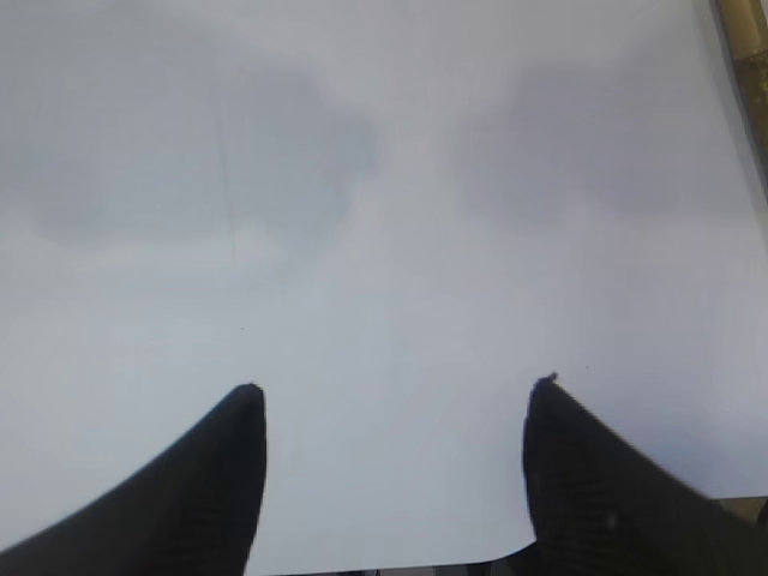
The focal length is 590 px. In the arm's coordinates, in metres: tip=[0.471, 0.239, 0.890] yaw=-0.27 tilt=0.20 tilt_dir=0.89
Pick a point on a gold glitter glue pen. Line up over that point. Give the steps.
Gold glitter glue pen: at (750, 54)
Spot straight below the gripper: (367, 296)
Offset right in the image ≈ 0.141 m
Offset up in the image ≈ 0.093 m
Image right, in the arm's axes = (cos(yaw), sin(yaw)) = (cos(-0.27), sin(-0.27)) = (0.964, -0.267)
Image up, in the arm's axes = (-sin(yaw), cos(yaw)) = (0.267, 0.964)
Move = offset right · image right + offset up · image up = 0.141 · (0.964, -0.267) + 0.093 · (0.267, 0.964) = (0.161, 0.052) m
Goal = tip + move = (0.471, 0.239) + (0.161, 0.052) = (0.632, 0.291) m
Distance to move = √(0.161² + 0.052²) = 0.169 m
Already lined up (within 0.02 m)? 0.169 ≥ 0.02, so no
